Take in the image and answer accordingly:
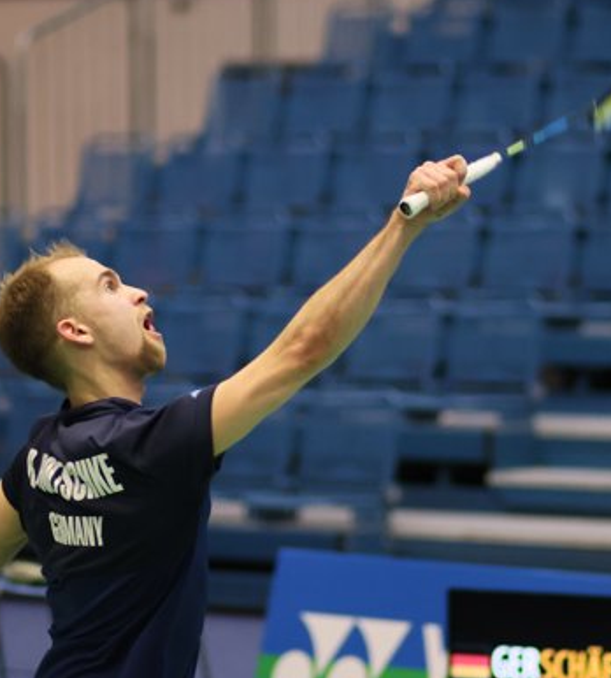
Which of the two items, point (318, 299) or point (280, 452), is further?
point (280, 452)

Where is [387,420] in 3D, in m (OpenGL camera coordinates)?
(0.39, -0.39, -12.38)

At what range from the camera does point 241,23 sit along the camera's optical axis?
676 inches

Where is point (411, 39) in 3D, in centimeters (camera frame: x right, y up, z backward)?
(64, 181, -1577)

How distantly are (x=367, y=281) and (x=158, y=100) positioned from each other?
42.9ft

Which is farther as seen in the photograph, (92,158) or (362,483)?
(92,158)

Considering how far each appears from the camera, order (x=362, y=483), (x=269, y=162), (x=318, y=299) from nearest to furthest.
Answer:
(x=318, y=299) → (x=362, y=483) → (x=269, y=162)

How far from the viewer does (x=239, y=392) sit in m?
4.39

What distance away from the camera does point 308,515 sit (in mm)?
12281

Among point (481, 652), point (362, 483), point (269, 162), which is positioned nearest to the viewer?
point (481, 652)

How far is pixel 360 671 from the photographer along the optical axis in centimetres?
878

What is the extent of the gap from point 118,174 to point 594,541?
4.75 m

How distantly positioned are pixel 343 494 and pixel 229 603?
30.0 inches

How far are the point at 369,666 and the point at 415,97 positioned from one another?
22.3 feet

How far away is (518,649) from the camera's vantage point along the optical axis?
7555mm

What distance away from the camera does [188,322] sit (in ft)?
44.1

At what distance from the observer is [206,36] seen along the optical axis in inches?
681

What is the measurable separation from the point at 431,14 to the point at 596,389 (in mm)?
3476

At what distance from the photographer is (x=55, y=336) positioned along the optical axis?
4.64 metres

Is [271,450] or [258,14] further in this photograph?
[258,14]

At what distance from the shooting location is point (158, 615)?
450cm

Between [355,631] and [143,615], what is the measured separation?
4.36 metres

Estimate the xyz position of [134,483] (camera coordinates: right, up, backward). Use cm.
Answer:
(-29, -25, -447)
